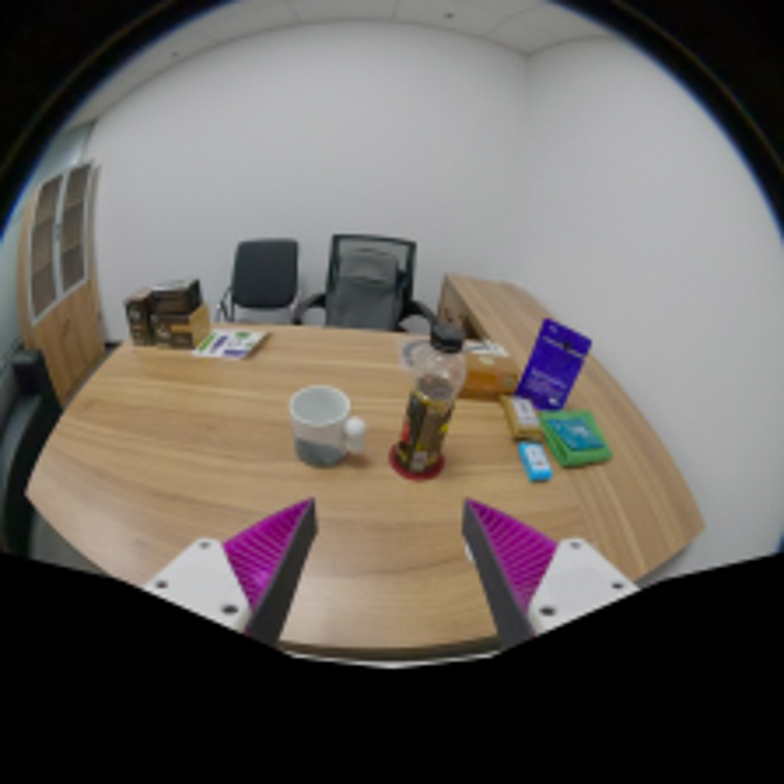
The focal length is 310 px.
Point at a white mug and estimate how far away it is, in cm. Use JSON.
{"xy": [323, 432], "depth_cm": 40.8}
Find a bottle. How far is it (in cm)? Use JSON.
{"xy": [439, 369], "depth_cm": 36.4}
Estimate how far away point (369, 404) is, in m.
0.593
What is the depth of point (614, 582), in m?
0.058
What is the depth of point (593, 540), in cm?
37.9
